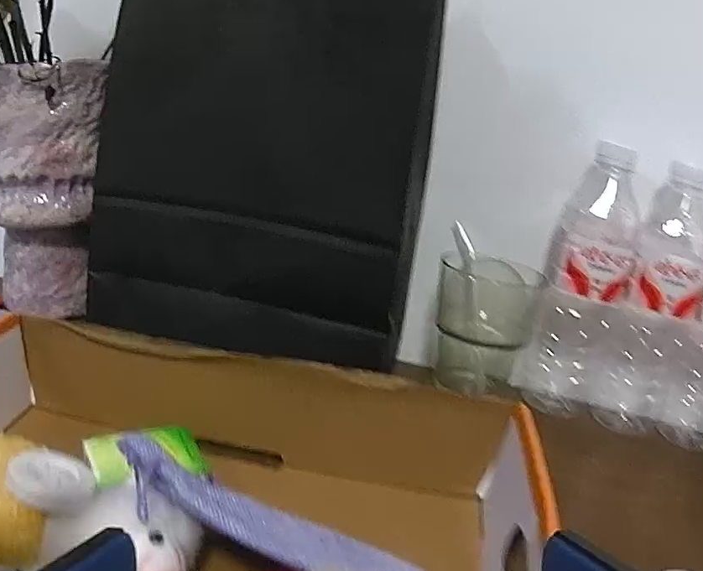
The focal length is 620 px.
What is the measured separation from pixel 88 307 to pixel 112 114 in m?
0.16

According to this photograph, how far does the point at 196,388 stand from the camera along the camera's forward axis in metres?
0.36

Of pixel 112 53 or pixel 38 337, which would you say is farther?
pixel 112 53

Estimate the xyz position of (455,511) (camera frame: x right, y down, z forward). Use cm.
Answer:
(6.2, 13.1, 34.5)

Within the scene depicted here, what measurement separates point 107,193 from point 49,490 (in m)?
0.29

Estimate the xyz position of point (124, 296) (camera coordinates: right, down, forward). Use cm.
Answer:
(-18.1, 0.5, 47.9)

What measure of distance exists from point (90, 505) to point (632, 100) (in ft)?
1.55

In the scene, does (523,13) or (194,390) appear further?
(523,13)

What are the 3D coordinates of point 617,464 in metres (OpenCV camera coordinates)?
(0.201, 0.129, 0.424)

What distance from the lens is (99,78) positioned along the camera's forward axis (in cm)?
48.5

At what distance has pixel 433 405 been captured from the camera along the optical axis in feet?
1.12

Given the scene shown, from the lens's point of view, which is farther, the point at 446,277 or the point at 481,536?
the point at 446,277

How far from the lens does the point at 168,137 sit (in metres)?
0.45

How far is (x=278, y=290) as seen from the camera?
1.477 feet

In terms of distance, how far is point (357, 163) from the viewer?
0.41m

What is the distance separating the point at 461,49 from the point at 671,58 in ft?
0.57

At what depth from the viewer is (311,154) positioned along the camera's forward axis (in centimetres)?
42.2

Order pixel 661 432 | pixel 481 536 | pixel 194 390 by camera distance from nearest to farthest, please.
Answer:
pixel 481 536, pixel 194 390, pixel 661 432

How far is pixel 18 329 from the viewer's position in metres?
0.37

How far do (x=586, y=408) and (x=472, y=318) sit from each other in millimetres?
129

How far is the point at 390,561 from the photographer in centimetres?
26.6

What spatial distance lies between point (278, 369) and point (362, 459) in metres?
0.07

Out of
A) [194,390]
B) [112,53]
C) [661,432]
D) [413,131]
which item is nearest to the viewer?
[194,390]
